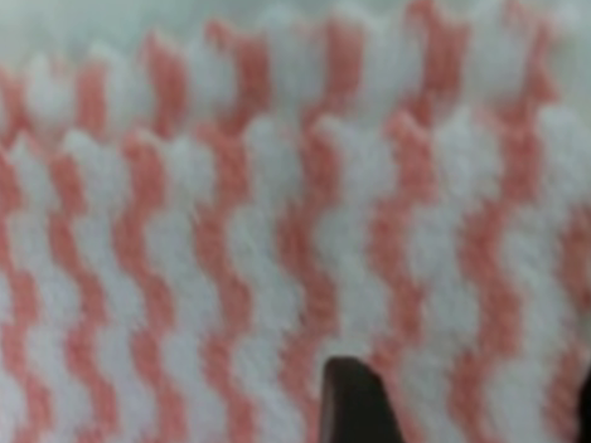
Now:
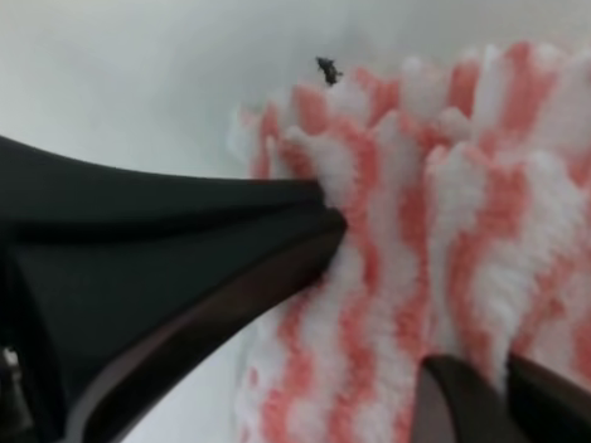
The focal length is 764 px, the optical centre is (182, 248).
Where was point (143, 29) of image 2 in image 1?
out of view
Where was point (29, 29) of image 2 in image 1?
out of view
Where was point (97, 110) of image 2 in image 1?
out of view
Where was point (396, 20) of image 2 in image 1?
out of view
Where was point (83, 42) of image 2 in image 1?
out of view
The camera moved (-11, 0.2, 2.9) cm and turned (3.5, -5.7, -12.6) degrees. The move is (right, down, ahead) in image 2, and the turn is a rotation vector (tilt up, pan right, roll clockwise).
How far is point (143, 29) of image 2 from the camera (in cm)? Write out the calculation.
Match in image 1: out of view, so can't triangulate
Depth by eye ≈ 18.5 cm
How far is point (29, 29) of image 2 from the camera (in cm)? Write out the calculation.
Match in image 1: out of view, so can't triangulate
Depth by eye ≈ 20.2 cm
